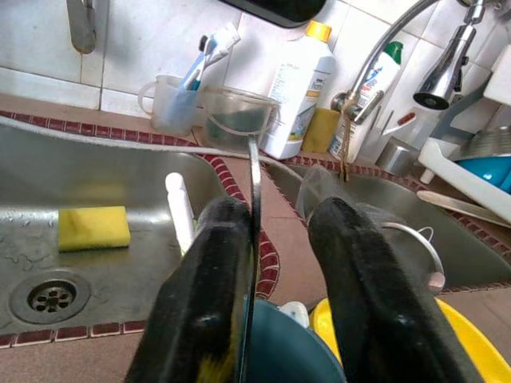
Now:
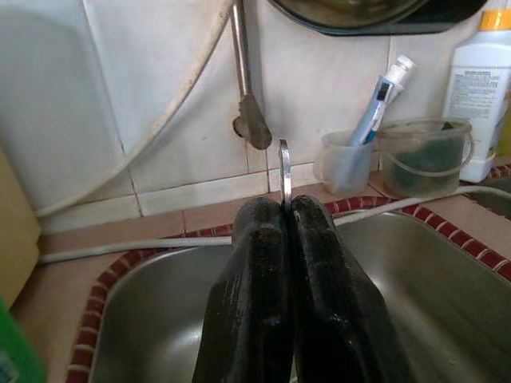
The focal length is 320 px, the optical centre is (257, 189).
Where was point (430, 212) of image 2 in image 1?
[222, 163]
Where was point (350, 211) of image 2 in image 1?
[160, 144]
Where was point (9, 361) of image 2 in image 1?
out of view
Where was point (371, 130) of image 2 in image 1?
[195, 79]
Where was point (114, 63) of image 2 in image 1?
out of view
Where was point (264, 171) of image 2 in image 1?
[98, 87]
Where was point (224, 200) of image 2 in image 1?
[47, 100]
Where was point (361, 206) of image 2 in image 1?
[174, 144]
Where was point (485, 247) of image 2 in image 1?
[239, 191]
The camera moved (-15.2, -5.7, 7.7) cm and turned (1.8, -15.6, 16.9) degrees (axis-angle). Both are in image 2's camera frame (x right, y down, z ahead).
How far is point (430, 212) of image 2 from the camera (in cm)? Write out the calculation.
In image 1: (222, 163)
Lens distortion: small
Without the rotation = (222, 163) rotated by (-1.8, 15.6, -16.9) degrees = (304, 171)
Shift in x = 304 - 430 = -126 px
Pixels from centre = 304 - 257 = 47 px
Depth = (focal length * move right - pixels from centre * move ahead) / shift = (320 * (-15.2) - 47 * 7.7) / (-126) = (-4864 - 361.9) / (-126) = -5225.9 / (-126) = 41.5 cm
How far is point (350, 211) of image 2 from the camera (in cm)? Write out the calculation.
In image 1: (160, 144)
Lens distortion: small
Without the rotation = (160, 144) rotated by (-1.8, 15.6, -16.9) degrees = (242, 172)
Shift in x = 242 - 350 = -108 px
Pixels from centre = 242 - 257 = -15 px
Depth = (focal length * move right - pixels from centre * move ahead) / shift = (320 * (-15.2) - (-15) * 7.7) / (-108) = (-4864 - (-115.5)) / (-108) = -4748.5 / (-108) = 44.0 cm
